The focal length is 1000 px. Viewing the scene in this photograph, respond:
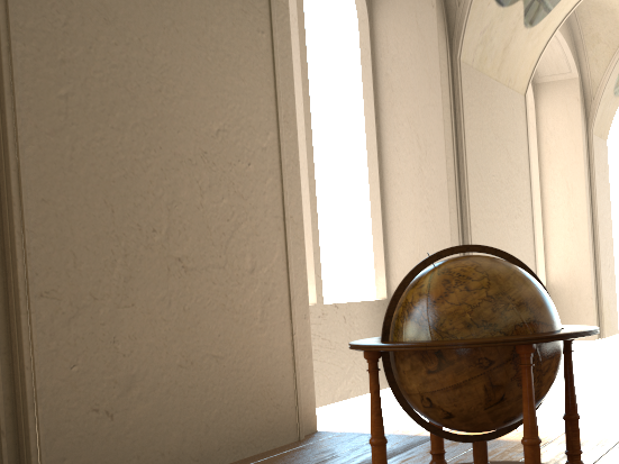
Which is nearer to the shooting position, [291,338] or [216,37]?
[216,37]

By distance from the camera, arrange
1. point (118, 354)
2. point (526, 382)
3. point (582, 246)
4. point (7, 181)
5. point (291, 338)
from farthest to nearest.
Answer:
point (582, 246) → point (291, 338) → point (118, 354) → point (7, 181) → point (526, 382)

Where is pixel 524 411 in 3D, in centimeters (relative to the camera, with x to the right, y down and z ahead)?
(99, 83, 448)

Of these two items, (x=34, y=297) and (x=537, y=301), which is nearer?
(x=537, y=301)

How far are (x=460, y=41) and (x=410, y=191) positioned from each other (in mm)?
2048

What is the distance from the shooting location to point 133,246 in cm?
684

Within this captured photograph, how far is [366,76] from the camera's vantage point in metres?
13.0

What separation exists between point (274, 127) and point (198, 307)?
6.47 feet

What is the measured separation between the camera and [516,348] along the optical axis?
4510mm

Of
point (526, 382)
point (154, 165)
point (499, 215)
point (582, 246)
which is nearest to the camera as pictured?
point (526, 382)

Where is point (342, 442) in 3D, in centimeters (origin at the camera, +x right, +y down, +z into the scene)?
(27, 175, 822)

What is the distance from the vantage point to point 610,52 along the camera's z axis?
63.3 ft

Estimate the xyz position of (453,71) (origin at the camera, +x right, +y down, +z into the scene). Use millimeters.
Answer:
(1870, -2078, 13000)

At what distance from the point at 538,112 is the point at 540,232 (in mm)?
2405

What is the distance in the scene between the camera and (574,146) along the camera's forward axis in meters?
19.6

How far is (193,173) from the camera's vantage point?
7543 mm

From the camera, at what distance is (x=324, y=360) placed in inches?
440

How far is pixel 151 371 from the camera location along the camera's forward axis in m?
6.87

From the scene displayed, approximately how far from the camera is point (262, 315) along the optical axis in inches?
323

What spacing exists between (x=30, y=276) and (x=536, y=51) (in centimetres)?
1131

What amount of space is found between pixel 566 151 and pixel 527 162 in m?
4.52

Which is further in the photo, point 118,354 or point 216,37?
point 216,37

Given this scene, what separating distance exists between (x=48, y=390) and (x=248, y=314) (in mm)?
2283
